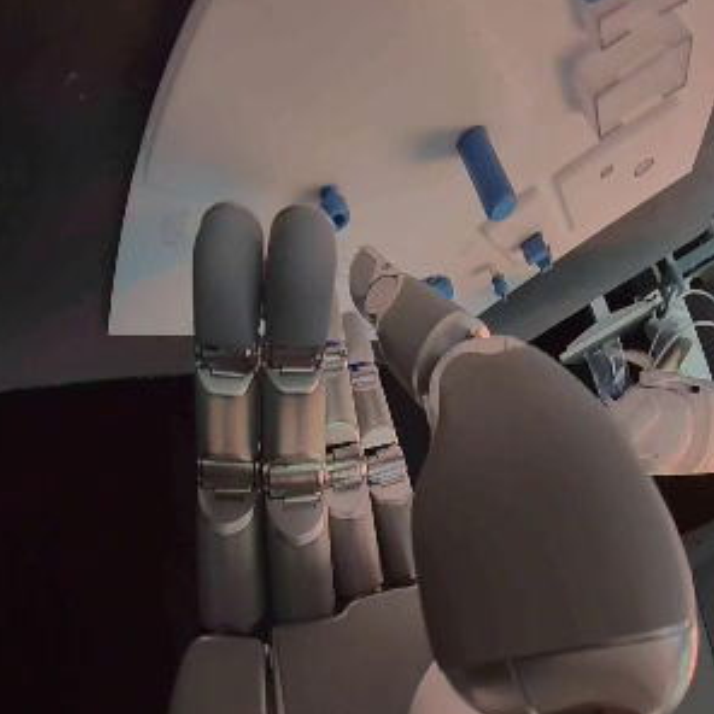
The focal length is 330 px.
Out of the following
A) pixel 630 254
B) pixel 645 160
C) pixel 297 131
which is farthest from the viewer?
pixel 630 254

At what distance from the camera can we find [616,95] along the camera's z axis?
115 mm

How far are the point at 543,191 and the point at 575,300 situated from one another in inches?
17.54

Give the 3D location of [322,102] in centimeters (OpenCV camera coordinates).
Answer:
(-1.9, -8.6, 12.5)

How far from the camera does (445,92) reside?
13.2 cm

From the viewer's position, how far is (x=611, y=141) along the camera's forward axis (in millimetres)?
165

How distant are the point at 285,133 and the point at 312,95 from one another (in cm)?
1.9

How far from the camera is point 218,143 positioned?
0.125 meters

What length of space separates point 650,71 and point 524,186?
11.1 centimetres

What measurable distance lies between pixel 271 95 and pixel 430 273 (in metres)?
0.191

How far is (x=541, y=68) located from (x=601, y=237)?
0.971 feet

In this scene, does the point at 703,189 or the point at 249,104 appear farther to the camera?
the point at 703,189

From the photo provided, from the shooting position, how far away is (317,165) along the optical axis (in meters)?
0.152

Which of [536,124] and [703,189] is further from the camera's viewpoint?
[703,189]

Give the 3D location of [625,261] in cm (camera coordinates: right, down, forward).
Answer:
(47.1, -15.4, 43.8)

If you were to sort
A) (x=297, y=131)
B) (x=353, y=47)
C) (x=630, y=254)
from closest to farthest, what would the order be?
(x=353, y=47)
(x=297, y=131)
(x=630, y=254)

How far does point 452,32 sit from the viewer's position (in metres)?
0.107

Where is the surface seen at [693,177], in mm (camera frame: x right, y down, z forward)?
(393, -198, 230)

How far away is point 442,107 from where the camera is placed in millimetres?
140

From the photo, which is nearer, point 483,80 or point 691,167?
point 483,80

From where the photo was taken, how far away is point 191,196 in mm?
141

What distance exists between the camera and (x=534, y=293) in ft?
1.409

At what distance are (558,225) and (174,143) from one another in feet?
0.988
